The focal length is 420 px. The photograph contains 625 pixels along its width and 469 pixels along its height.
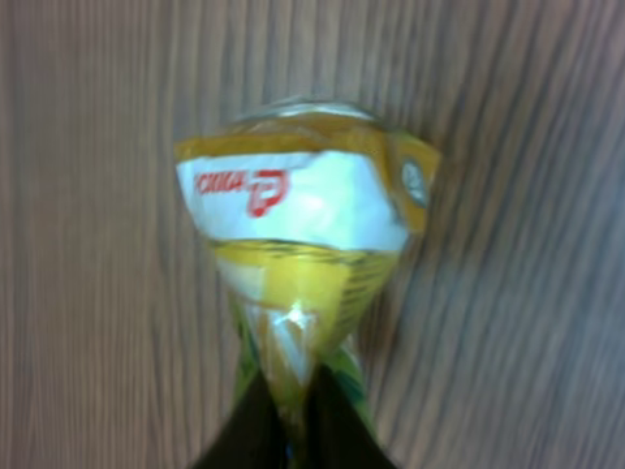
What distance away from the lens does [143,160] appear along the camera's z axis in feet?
0.656

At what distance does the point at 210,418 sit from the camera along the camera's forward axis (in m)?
0.227

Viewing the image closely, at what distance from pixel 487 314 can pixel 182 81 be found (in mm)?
168

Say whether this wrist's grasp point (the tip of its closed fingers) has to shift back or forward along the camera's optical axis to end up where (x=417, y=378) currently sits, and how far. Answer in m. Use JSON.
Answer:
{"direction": "forward", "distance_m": 0.102}

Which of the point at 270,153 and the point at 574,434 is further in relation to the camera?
the point at 574,434

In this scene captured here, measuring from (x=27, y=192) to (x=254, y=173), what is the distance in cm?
19.5

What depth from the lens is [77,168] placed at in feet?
0.684

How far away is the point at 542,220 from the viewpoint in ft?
0.560

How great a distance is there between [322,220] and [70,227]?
18.8 centimetres

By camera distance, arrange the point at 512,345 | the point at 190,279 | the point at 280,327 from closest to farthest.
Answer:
the point at 280,327 → the point at 512,345 → the point at 190,279

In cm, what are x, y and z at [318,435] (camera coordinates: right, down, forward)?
(0.1, 3.2, 6.8)

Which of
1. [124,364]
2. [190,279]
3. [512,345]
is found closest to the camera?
[512,345]

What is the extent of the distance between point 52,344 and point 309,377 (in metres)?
0.222

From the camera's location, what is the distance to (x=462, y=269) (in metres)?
0.181

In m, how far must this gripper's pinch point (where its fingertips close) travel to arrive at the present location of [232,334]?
0.123

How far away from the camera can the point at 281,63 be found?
17.7 cm

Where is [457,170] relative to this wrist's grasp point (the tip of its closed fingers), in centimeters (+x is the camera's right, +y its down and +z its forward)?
(6.3, -6.0, 7.8)

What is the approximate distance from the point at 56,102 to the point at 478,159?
0.199 meters

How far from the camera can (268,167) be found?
82 mm

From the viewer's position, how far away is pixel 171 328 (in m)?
0.218

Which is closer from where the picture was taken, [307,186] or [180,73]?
[307,186]

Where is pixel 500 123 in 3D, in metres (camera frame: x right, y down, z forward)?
(0.073, -0.043, 0.165)

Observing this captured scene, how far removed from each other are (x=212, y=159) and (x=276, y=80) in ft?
0.337

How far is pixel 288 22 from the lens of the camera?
173 millimetres

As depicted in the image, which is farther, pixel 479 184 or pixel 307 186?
pixel 479 184

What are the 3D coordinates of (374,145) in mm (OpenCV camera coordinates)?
(12, -18, 84)

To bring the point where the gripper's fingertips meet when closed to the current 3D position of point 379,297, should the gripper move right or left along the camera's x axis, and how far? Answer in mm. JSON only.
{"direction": "right", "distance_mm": 34}
